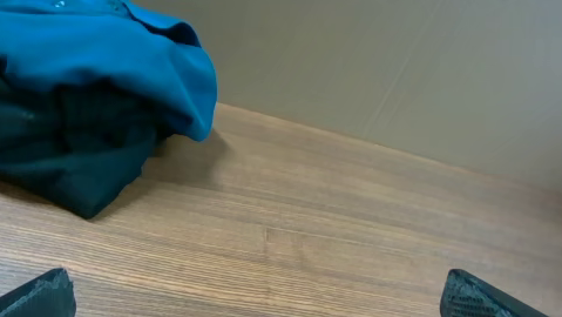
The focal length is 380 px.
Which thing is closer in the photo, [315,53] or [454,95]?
[315,53]

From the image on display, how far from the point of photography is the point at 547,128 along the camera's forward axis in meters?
0.682

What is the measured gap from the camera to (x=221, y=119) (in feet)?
1.852

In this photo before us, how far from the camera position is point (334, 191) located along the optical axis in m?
0.493

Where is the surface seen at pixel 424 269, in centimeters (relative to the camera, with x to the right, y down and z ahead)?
(15.4, 12.0, 42.0)

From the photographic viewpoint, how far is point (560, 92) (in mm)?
645

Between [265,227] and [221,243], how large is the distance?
57 millimetres

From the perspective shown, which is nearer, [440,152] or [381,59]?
[381,59]

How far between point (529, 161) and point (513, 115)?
113 mm

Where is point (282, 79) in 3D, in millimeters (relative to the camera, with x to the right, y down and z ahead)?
(1, -124, 597)

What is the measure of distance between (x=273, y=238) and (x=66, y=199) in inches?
7.58

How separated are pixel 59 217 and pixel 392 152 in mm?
523

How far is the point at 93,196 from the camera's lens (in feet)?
1.027

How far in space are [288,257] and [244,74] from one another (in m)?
0.324

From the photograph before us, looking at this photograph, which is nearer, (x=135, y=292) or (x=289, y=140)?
(x=135, y=292)

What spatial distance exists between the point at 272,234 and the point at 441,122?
418 mm

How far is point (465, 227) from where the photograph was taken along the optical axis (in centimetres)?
52.9

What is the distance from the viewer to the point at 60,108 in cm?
30.5

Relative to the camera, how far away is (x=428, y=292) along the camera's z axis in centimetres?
38.9

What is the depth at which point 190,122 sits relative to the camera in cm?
39.1

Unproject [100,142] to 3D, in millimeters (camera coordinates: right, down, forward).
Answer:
(-162, -14, 332)

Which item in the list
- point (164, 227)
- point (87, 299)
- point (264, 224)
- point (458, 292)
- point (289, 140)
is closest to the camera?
point (458, 292)

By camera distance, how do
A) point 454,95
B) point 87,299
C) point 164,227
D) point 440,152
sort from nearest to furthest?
1. point 87,299
2. point 164,227
3. point 454,95
4. point 440,152
